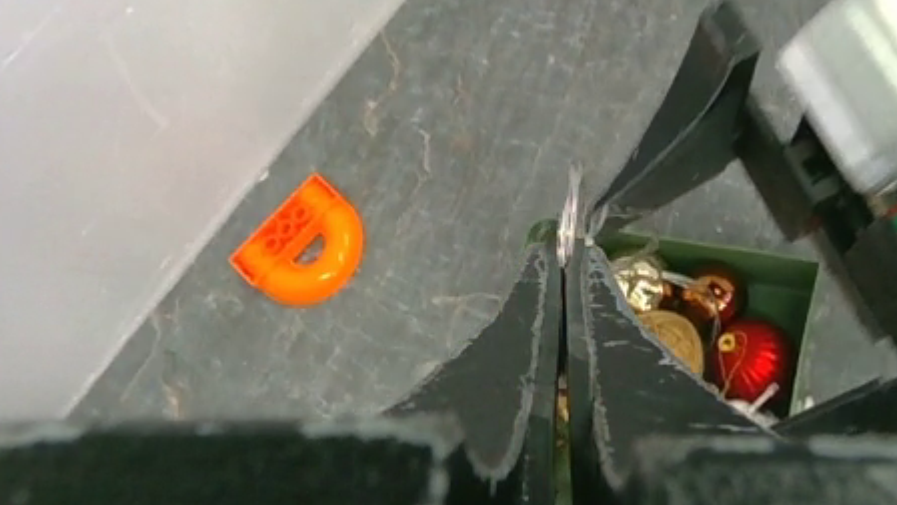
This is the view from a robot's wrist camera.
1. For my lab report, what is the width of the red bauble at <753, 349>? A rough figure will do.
5 cm
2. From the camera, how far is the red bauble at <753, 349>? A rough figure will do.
54 cm
